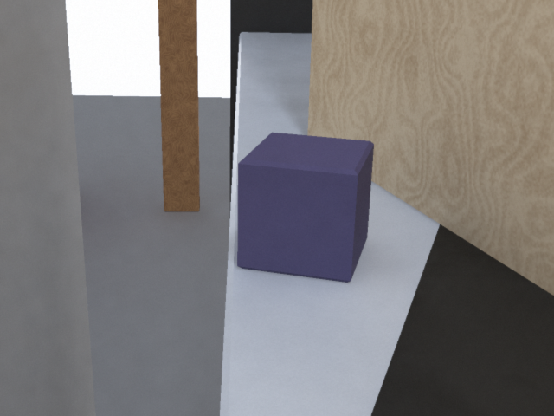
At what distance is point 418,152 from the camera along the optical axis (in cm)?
27.9

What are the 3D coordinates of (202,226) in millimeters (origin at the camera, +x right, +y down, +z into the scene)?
(-266, 67, 2650)

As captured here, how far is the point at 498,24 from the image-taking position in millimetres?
229

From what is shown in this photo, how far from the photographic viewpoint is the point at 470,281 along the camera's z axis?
0.741ft

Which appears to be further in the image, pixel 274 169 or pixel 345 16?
pixel 345 16

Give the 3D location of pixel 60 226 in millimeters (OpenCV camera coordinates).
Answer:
(-227, 20, 774)

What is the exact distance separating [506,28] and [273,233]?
0.094 m

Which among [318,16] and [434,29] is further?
[318,16]

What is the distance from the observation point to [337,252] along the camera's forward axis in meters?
0.220

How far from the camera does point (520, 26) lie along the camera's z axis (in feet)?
0.719

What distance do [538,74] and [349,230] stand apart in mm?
71

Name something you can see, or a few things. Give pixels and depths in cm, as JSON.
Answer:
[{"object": "block", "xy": [304, 205], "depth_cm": 21.8}]

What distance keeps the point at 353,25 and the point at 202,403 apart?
1447 mm

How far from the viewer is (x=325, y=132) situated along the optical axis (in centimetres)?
35.5

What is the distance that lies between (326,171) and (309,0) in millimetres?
605

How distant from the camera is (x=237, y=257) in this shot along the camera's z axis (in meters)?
0.229

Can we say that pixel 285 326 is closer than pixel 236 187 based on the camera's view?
Yes

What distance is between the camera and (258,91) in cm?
49.4
